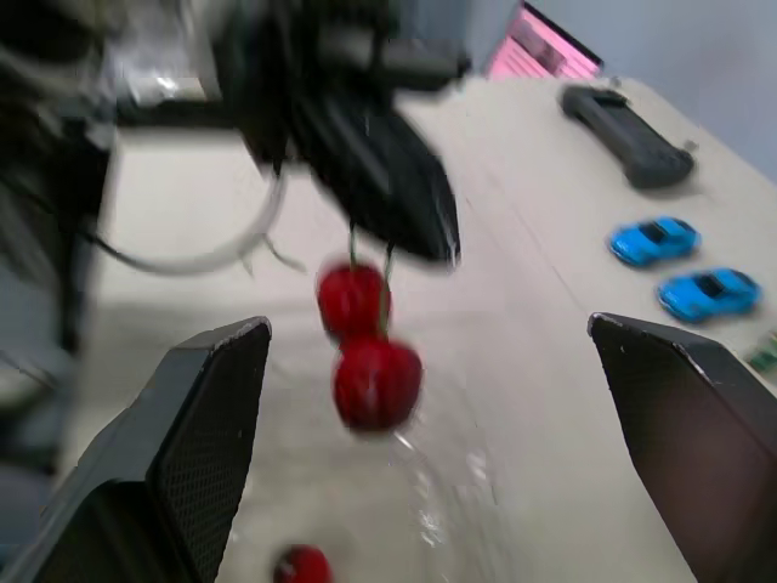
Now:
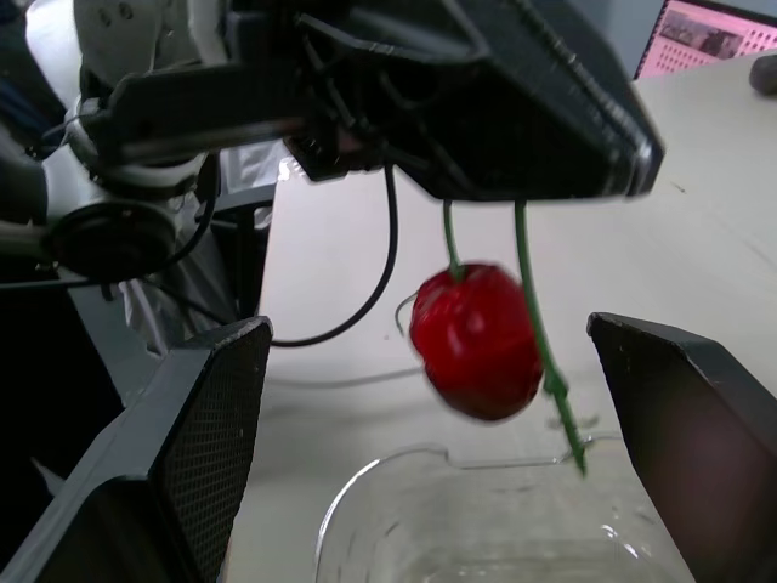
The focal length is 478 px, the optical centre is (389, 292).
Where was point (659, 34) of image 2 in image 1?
[511, 37]
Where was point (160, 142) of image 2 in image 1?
moved
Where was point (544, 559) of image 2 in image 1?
[360, 456]
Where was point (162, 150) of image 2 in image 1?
moved
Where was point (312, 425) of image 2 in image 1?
[165, 350]
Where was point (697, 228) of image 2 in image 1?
[505, 216]
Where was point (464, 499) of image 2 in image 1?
[302, 414]
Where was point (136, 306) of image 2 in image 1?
out of view
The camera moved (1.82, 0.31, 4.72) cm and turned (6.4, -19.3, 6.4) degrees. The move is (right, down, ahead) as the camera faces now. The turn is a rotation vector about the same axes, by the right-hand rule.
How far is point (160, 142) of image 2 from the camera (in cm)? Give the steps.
Match in image 1: it moved, so can't triangulate
Depth: about 11.1 cm
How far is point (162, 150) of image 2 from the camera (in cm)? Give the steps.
Match in image 1: it moved, so can't triangulate
Depth: about 11.3 cm
